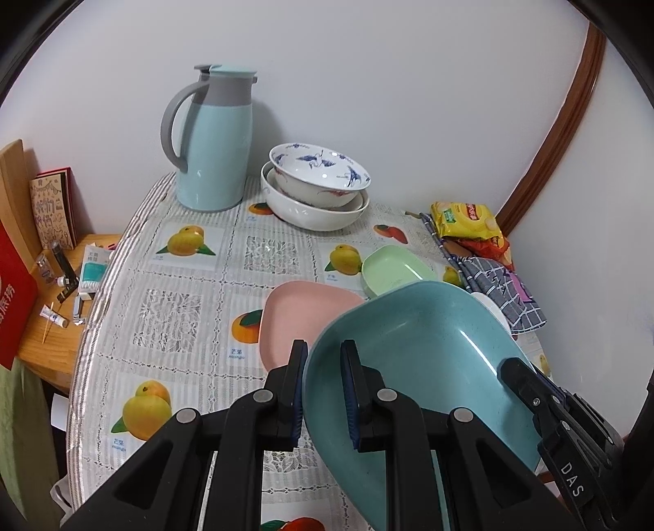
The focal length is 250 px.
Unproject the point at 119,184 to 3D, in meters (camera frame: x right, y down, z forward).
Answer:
(-0.463, -0.228, 0.399)

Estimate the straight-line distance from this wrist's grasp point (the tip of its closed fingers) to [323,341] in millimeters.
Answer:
18

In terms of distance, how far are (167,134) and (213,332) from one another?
26.6 centimetres

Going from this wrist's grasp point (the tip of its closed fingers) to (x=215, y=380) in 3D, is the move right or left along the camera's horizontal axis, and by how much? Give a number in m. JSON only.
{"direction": "left", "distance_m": 0.108}

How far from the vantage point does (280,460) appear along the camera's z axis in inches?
7.61

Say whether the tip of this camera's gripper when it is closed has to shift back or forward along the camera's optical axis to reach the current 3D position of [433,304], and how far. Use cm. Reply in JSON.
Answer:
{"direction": "forward", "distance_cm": 2.2}

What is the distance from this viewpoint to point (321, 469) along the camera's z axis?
0.198 metres

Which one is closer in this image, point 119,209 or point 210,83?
point 210,83

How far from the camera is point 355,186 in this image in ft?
1.412

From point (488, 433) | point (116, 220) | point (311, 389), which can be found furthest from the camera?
point (116, 220)

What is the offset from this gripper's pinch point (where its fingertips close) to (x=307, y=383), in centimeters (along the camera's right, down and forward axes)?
(-0.6, 0.5, -3.5)

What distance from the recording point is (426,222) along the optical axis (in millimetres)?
589

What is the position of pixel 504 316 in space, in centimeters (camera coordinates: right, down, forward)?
(34.2, 6.0, 38.3)

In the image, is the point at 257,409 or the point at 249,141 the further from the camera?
the point at 249,141

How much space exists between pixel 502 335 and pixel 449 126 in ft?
1.770

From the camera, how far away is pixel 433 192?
1.944ft

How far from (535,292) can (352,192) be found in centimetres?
67.5

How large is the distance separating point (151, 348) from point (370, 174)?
0.537m

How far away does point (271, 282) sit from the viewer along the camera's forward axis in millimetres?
323

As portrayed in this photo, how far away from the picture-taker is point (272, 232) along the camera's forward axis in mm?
390

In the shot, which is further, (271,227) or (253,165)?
(253,165)

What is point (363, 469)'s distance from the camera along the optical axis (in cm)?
9.9

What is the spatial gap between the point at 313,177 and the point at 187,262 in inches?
11.63

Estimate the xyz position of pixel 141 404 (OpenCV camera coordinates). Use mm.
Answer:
(-178, 117, 177)

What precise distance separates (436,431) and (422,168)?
61.1cm

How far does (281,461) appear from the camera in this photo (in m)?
0.193

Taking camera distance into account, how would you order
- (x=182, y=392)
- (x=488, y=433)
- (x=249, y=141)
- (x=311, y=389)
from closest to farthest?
1. (x=488, y=433)
2. (x=311, y=389)
3. (x=182, y=392)
4. (x=249, y=141)
